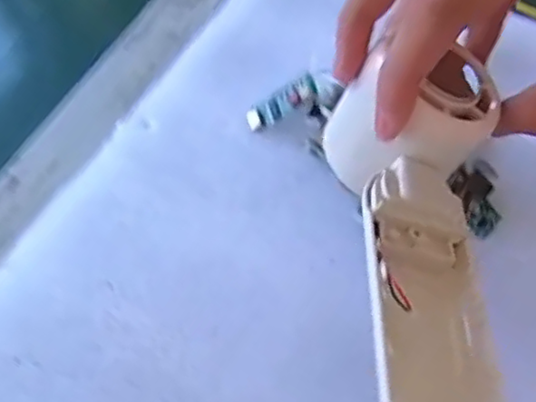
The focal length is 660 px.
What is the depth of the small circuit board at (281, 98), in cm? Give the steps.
Edge pixels: (247, 124), (315, 84)
Actual size ~ 4.0 cm
Size in pixels = sqrt((315 - 247)**2 + (124 - 84)**2) = 79 px
Distance = focal length * actual size / size in pixels = 660 * 4.0 / 79 = 33.4 cm
